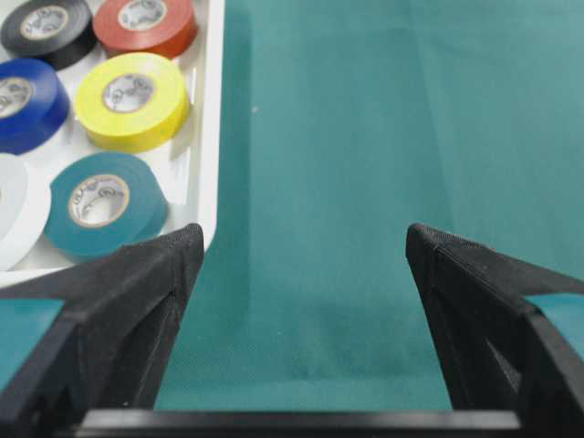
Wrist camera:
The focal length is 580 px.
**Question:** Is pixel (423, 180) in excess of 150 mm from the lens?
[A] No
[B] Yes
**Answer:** B

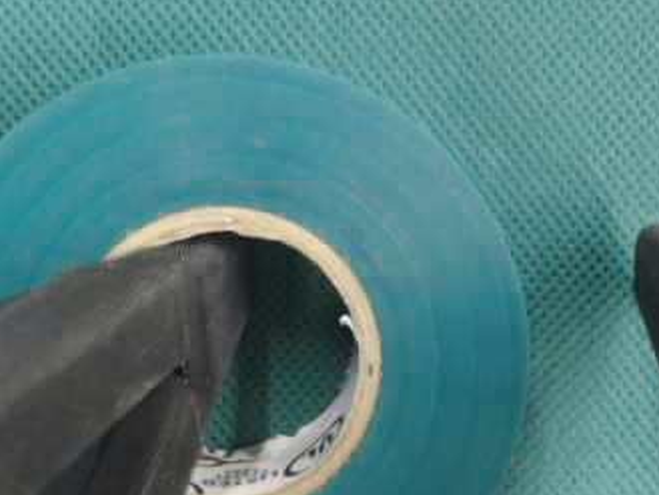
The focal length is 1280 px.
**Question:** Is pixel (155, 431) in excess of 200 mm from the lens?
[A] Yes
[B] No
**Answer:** B

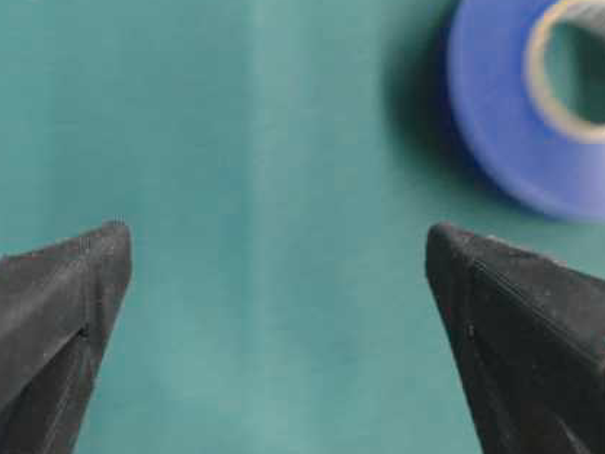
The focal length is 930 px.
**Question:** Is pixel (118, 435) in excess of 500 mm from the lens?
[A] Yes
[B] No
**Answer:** B

